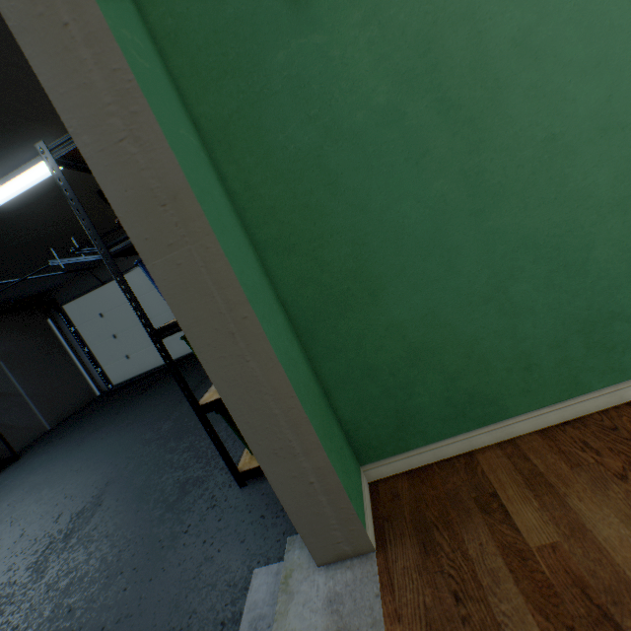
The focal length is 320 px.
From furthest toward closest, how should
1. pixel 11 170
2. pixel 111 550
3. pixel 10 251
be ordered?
pixel 10 251
pixel 11 170
pixel 111 550

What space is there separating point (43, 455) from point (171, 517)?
388 centimetres

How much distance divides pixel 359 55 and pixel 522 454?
1348 mm

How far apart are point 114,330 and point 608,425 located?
7827 mm

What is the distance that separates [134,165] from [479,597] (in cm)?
132

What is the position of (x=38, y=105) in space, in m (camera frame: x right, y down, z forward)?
(-1.62, -1.23, 1.85)

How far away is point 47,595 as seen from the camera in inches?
67.1

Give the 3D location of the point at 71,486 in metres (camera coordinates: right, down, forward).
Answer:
(-2.28, 1.60, 2.94)

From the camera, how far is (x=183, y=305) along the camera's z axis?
0.81 m

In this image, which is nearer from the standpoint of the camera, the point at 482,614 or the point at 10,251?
the point at 482,614

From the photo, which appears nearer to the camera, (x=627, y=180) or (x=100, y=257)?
(x=627, y=180)

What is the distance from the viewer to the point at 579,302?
3.33 ft

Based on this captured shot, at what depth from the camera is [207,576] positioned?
1375 millimetres

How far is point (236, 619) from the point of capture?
1148mm

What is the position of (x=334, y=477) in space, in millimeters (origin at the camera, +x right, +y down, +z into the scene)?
(56, 475, 924)

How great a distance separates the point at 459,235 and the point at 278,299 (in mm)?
616

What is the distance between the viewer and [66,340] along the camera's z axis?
6.89 meters

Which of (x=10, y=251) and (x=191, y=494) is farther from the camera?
(x=10, y=251)

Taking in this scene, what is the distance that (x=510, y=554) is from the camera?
827mm

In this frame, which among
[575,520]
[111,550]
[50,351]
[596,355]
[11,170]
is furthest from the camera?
[50,351]

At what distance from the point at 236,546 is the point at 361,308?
4.18 ft

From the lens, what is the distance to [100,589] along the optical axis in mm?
1579

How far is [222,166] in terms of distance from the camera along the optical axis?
3.22 ft
